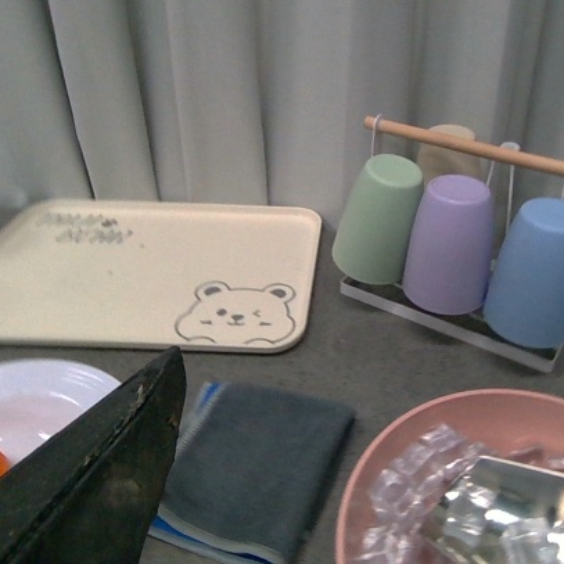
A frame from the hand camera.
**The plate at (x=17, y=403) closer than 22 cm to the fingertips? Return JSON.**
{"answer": false}

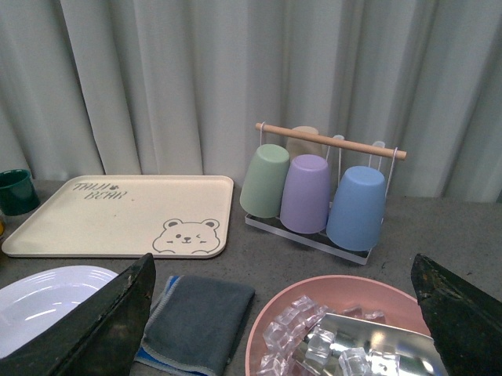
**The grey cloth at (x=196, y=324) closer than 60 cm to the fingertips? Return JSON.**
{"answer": true}

